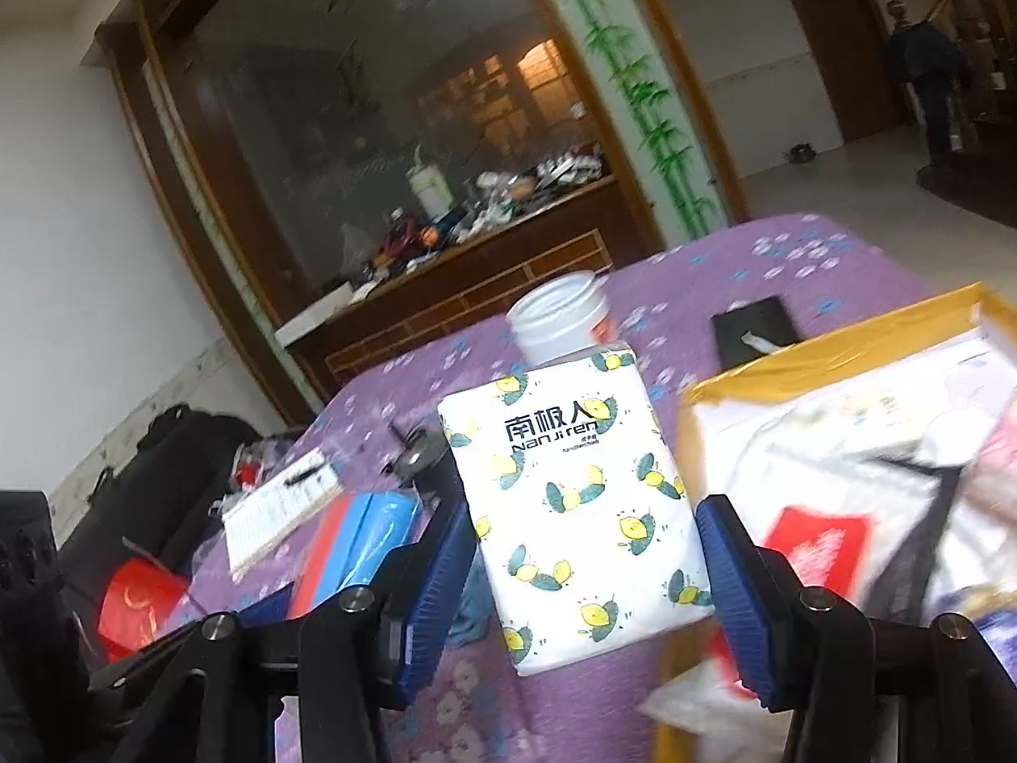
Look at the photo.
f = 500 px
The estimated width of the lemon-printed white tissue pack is 4.9 cm.
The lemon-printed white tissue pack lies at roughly 10.9 cm from the camera.
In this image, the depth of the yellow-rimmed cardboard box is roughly 29.7 cm.
